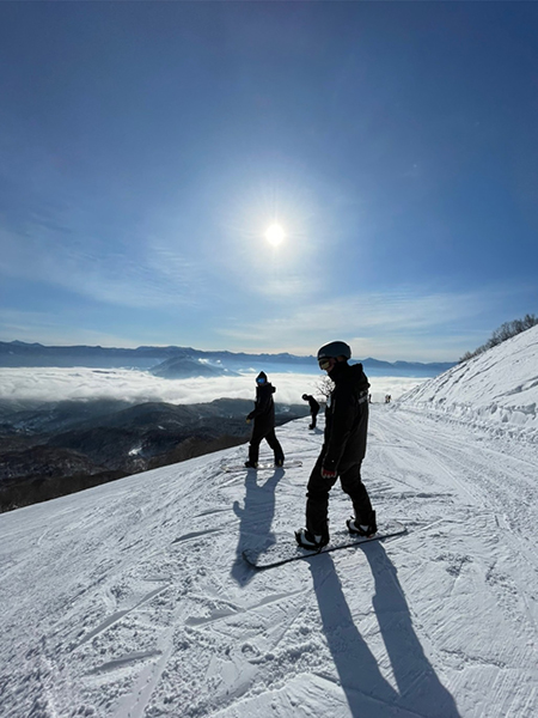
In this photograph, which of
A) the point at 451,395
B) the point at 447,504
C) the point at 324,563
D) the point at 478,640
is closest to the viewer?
the point at 478,640

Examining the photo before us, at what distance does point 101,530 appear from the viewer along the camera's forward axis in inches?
215

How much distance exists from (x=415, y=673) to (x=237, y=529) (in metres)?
2.51

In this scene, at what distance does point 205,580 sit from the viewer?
10.2 ft

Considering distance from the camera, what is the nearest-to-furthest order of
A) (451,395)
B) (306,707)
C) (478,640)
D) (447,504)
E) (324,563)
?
(306,707), (478,640), (324,563), (447,504), (451,395)

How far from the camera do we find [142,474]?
10867 millimetres

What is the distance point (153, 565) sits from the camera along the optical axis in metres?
3.45

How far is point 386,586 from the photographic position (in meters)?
2.91

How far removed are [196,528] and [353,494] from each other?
7.35 ft

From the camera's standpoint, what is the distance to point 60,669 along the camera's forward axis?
2.31 m

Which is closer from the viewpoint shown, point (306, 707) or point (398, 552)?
point (306, 707)

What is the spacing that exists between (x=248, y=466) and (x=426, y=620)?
4.77m

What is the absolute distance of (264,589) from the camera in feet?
9.66

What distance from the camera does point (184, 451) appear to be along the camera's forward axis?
126 ft

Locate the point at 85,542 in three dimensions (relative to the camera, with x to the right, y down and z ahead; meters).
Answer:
(-3.09, 3.09, 5.05)

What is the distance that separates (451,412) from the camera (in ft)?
54.2

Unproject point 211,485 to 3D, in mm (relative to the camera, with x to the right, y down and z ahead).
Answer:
(-1183, 2573, 6117)

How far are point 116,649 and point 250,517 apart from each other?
229cm

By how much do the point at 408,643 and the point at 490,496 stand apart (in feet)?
13.1

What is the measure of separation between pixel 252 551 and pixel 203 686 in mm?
1547

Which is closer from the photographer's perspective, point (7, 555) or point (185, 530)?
point (185, 530)

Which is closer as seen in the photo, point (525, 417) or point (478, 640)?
point (478, 640)

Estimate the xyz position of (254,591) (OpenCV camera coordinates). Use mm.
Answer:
(-145, 2260, 2914)
